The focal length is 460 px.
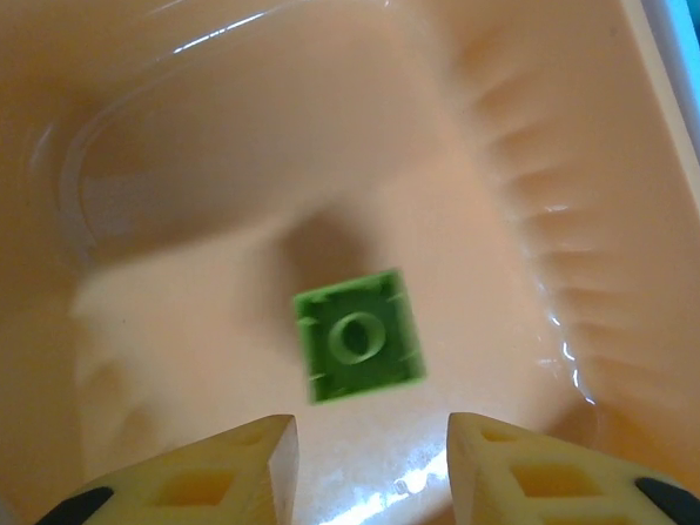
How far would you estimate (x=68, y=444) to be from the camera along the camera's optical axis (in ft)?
0.426

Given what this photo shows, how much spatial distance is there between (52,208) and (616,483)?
144mm

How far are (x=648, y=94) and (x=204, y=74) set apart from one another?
118 millimetres

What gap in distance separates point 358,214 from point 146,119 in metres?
0.068

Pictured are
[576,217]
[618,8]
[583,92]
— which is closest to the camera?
[618,8]

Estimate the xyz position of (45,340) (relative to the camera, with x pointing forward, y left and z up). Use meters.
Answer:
(0.127, 0.084, -0.021)

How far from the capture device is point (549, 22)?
0.121 m

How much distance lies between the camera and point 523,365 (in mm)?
172

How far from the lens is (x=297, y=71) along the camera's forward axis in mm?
141

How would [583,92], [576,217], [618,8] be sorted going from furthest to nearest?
1. [576,217]
2. [583,92]
3. [618,8]

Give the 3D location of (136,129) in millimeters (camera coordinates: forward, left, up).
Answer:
(129, 60, 37)

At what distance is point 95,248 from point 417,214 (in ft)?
0.324

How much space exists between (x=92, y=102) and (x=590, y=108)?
0.138 m

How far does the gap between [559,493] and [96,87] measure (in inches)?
5.60

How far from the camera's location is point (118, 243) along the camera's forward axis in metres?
0.131

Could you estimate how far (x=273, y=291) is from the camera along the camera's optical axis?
0.473ft

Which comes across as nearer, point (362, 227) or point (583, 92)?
point (583, 92)

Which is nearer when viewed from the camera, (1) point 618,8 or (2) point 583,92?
(1) point 618,8

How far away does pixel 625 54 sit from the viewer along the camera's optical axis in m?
0.109

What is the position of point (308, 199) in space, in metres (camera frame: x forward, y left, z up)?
(0.145, 0.013, 0.020)

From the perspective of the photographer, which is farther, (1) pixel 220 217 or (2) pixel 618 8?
(1) pixel 220 217

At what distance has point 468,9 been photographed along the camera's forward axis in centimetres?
13.4

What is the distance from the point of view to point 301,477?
0.494ft
